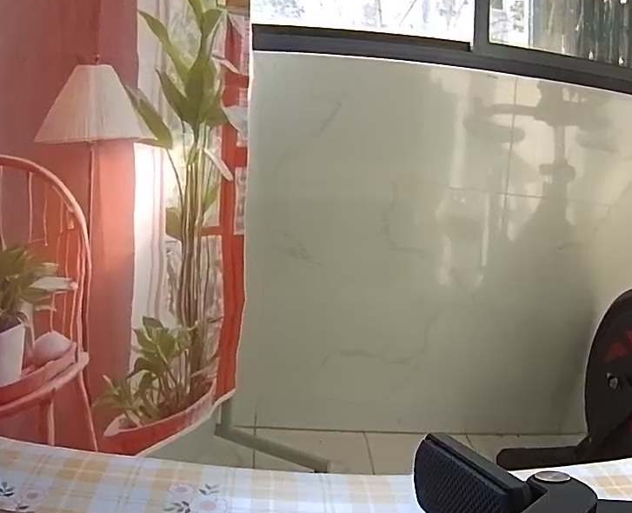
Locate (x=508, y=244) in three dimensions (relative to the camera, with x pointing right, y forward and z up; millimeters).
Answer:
(510, 1666, 34)

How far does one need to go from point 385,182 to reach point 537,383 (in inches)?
28.67

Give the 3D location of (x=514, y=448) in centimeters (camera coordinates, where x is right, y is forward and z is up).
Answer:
(56.5, 170.1, -51.8)

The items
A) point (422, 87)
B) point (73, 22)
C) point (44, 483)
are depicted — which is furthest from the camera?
point (422, 87)

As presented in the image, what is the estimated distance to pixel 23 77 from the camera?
0.810 metres

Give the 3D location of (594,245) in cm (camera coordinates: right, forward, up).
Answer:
(77.3, 168.5, 3.6)

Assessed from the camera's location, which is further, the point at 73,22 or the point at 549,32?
the point at 549,32

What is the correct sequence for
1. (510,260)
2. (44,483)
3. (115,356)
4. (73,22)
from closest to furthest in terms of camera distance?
(44,483), (73,22), (115,356), (510,260)

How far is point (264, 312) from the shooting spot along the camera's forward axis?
1.633 meters

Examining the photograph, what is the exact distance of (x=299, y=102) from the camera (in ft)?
5.006

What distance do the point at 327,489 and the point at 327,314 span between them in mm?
987

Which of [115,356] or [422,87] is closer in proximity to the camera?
[115,356]

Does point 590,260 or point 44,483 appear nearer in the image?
point 44,483

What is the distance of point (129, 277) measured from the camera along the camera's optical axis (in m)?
1.098

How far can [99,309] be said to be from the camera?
3.417 feet

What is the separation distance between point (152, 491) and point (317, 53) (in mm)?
1150

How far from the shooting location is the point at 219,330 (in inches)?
54.32

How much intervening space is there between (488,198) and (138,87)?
37.68 inches

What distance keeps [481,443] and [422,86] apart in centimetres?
96.0

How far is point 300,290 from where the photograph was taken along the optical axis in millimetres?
1632

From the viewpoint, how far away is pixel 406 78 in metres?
1.540

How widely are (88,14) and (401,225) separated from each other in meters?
0.958

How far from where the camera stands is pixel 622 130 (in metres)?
1.619
